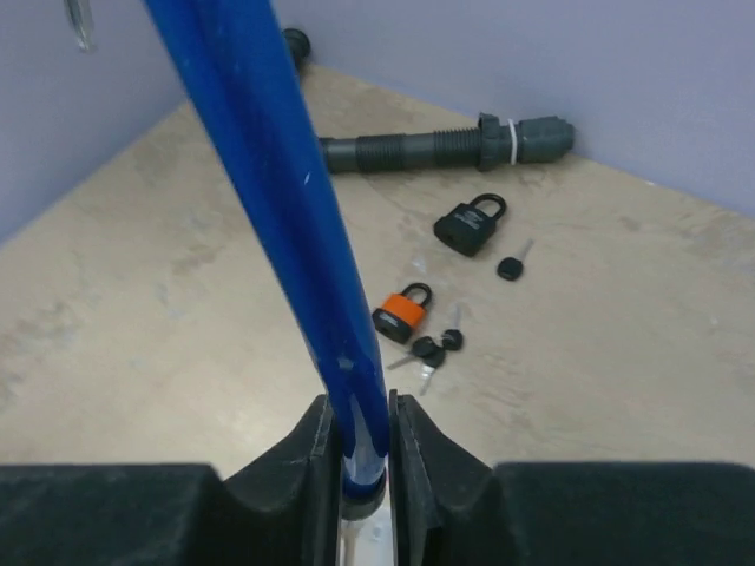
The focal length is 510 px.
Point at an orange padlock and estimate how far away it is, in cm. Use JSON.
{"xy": [398, 317], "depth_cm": 52.6}
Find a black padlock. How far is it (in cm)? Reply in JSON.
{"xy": [464, 229], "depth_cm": 57.0}
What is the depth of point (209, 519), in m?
0.035
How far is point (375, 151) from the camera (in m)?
0.647
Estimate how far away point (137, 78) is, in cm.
80.5
